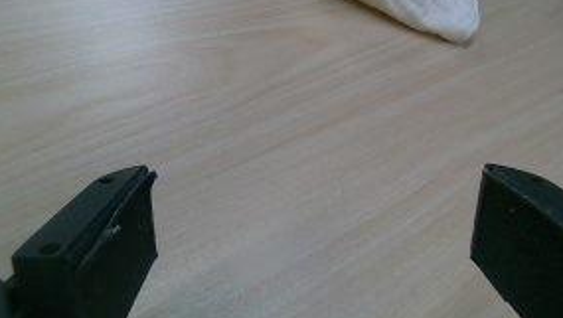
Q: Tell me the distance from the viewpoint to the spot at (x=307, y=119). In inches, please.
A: I'd estimate 7.6 in.
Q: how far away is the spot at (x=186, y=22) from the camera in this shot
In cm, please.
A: I'd say 21.9 cm.
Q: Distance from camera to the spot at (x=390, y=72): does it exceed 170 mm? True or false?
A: True.
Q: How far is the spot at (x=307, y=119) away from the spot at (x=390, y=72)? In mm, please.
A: That's roughly 67 mm.
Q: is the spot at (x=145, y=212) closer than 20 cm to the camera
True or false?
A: True.
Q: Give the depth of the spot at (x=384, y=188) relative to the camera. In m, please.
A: Maybe 0.177 m.
